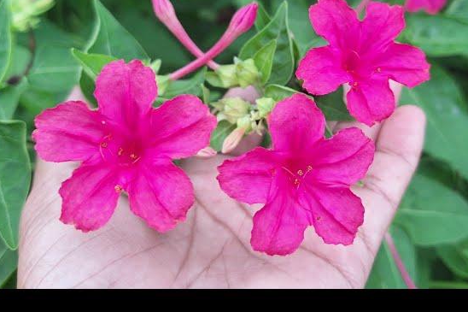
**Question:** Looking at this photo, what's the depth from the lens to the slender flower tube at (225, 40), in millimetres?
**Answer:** I'd say 219 mm.

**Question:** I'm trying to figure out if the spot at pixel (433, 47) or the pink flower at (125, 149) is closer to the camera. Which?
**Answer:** The pink flower at (125, 149).

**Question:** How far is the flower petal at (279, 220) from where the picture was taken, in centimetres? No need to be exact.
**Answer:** I'd say 20 cm.

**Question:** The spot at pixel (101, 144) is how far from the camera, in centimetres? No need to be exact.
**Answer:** It's about 20 cm away.

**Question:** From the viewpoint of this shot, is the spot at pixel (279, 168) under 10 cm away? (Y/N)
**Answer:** N

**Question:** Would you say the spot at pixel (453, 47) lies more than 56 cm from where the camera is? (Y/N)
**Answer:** N

